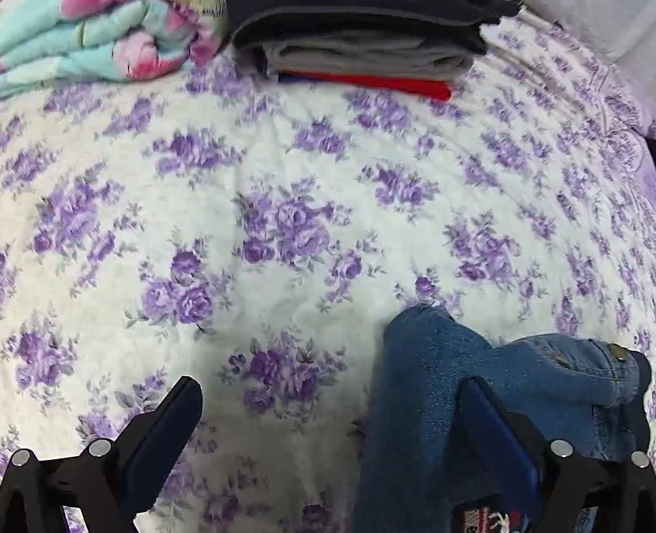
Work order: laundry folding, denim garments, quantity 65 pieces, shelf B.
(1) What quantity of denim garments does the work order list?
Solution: 65 pieces
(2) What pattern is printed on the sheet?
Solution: Purple flowers
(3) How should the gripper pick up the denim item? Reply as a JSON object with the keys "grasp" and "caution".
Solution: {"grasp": "pinch a thick fold of the fabric between the jaws", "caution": "lift slowly and avoid catching the sheet underneath"}
(4) Range to the bed at 228,210?
Solution: around 19.7 cm
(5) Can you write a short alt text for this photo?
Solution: A robot gripper reaches toward a piece of blue denim on a flowered sheet, with folded fabrics behind it.
